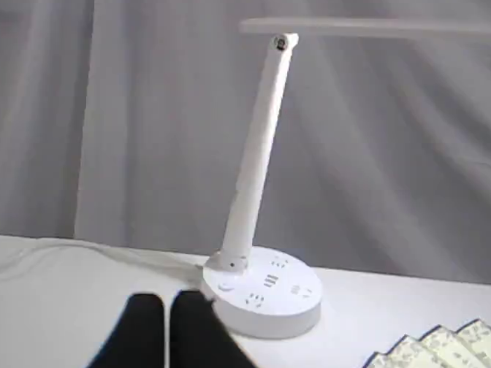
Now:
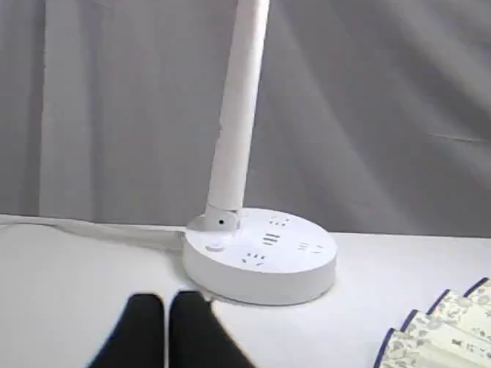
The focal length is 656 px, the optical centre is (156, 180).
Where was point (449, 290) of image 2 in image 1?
[407, 336]
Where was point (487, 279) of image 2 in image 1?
[440, 326]
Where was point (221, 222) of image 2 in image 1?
[232, 265]
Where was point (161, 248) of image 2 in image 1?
[183, 277]
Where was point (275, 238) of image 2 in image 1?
[274, 280]
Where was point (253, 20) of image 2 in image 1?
[268, 112]
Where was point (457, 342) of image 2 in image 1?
out of view
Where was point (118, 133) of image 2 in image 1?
[151, 130]
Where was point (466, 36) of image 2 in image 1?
[482, 58]
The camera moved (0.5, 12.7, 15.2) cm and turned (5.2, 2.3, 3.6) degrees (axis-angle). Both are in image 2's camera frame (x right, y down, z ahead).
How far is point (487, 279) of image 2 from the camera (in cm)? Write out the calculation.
Match in image 1: (440, 326)
Lens distortion: small
With the camera's turn undone = (440, 326) rotated by (-5.2, -2.3, -3.6) degrees = (426, 369)
Parallax in y = 369 - 279 = 90 px
Pixels from centre = 369 - 180 = 189 px
Depth = (focal length * move down - pixels from centre * move ahead) / parallax = (656 * 12.7 - 189 * 15.2) / 90 = (8331.2 - 2872.8) / 90 = 5458.4 / 90 = 60.6 cm
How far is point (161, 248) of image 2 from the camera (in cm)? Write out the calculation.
Match in image 1: (183, 277)
Lens distortion: small
With the camera's turn undone = (183, 277) rotated by (-5.2, -2.3, -3.6) degrees = (165, 338)
Parallax in y = 338 - 248 = 90 px
Pixels from centre = 338 - 180 = 158 px
Depth = (focal length * move down - pixels from centre * move ahead) / parallax = (656 * 12.7 - 158 * 15.2) / 90 = (8331.2 - 2401.6) / 90 = 5929.6 / 90 = 65.9 cm
